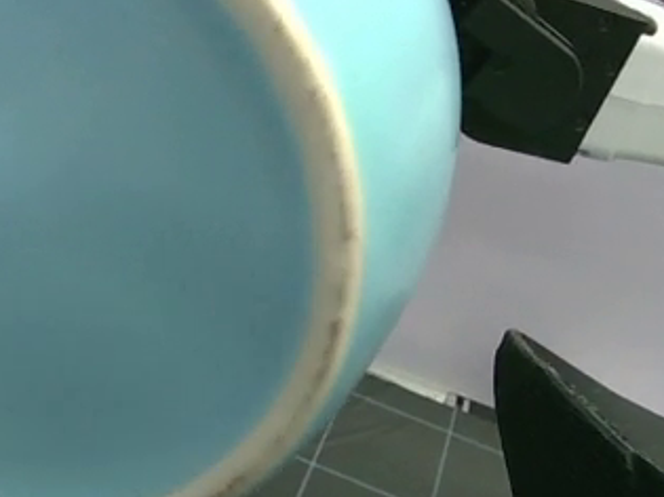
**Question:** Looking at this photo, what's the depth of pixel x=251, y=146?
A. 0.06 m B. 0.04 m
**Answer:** A

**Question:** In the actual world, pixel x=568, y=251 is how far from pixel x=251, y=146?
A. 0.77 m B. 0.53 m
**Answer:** A

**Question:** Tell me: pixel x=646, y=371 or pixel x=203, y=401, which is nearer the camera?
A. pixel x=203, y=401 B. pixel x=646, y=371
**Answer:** A

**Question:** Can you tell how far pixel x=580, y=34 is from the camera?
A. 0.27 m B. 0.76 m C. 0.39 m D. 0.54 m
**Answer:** A

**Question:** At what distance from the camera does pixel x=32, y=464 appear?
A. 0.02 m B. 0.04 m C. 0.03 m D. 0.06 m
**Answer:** D

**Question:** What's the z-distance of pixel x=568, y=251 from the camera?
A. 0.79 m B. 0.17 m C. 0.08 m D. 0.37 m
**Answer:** A

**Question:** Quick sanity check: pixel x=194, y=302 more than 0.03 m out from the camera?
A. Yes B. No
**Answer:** A

